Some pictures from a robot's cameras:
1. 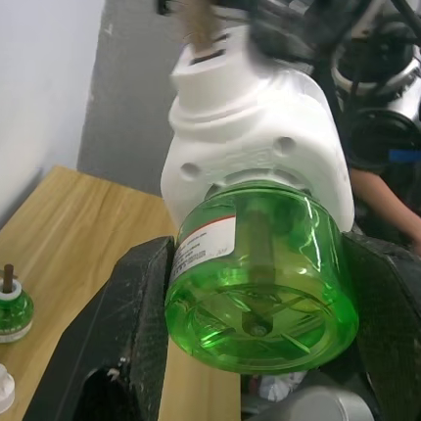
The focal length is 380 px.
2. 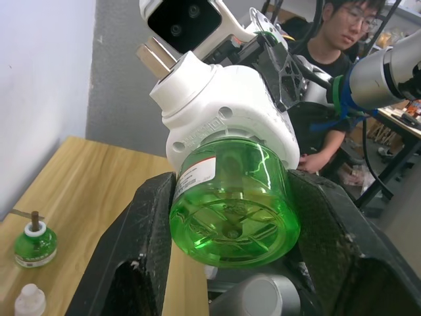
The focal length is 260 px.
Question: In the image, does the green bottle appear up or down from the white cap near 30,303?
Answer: Up.

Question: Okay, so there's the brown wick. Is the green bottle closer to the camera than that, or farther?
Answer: Closer.

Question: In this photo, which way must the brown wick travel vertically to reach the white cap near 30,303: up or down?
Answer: Down.

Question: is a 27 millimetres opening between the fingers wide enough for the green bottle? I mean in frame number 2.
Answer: Nope.

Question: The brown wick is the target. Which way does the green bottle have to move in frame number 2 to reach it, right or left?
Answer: Left.

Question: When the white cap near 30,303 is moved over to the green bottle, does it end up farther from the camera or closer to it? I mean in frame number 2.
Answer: Closer.

